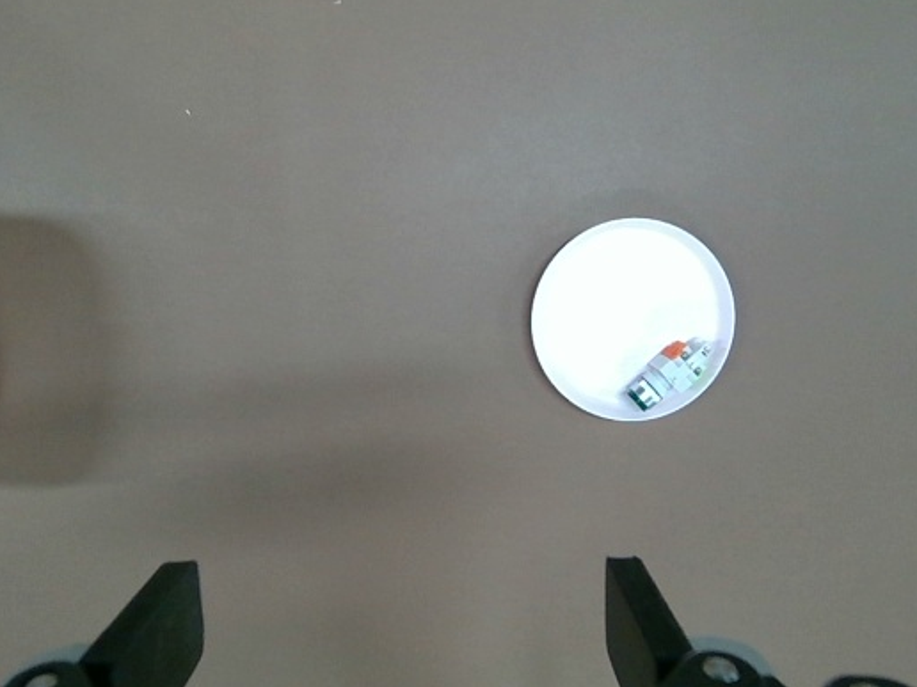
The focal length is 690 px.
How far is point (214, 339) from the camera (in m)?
0.641
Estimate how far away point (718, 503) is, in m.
0.655
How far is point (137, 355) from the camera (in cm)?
64.3
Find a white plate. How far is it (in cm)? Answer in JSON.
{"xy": [635, 284], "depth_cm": 62.9}
